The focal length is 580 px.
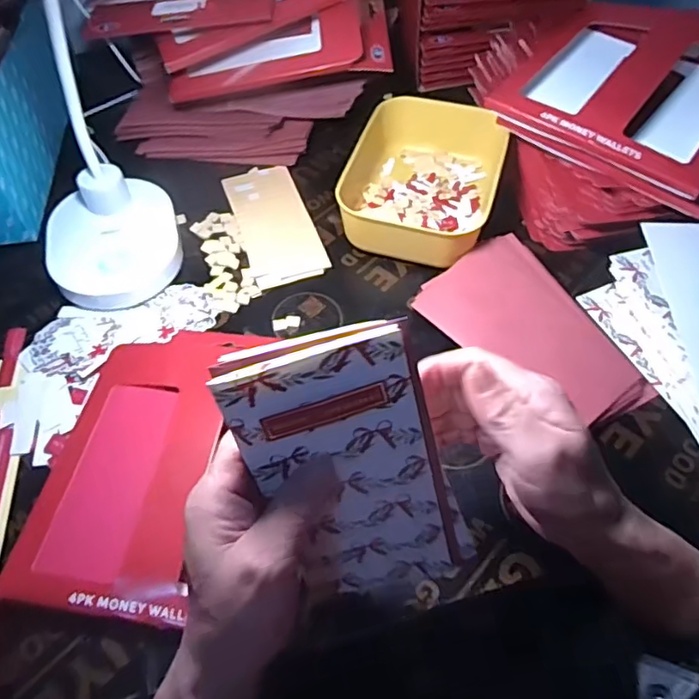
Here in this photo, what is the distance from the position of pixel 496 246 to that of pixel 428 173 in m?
0.135

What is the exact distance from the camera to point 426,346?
0.497 metres

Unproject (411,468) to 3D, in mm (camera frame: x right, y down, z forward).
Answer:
(32, 61, 296)

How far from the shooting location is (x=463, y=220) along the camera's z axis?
584mm

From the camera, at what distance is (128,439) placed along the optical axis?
16.94 inches

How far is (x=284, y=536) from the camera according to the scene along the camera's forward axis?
0.263m

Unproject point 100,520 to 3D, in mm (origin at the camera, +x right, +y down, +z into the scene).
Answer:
(-170, 117, 397)

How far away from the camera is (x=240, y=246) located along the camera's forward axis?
0.569 meters

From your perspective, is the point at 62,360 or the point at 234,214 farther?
the point at 234,214

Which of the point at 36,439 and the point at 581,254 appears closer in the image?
the point at 36,439

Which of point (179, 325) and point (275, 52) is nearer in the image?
point (179, 325)

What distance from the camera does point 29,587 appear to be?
371 millimetres

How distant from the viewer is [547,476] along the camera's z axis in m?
0.280

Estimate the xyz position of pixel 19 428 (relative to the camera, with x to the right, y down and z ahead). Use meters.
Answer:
(-0.262, 0.062, 0.460)

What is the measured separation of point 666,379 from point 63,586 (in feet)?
1.540

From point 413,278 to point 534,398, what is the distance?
0.272 m

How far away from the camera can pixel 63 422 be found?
0.461m

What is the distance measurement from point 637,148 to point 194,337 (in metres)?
0.410

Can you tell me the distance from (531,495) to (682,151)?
1.181ft

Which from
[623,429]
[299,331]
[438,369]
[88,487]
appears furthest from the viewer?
[299,331]

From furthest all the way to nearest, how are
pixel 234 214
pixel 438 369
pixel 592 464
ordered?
pixel 234 214 → pixel 438 369 → pixel 592 464

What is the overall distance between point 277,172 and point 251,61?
0.117 metres

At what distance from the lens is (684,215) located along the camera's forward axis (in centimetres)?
49.8
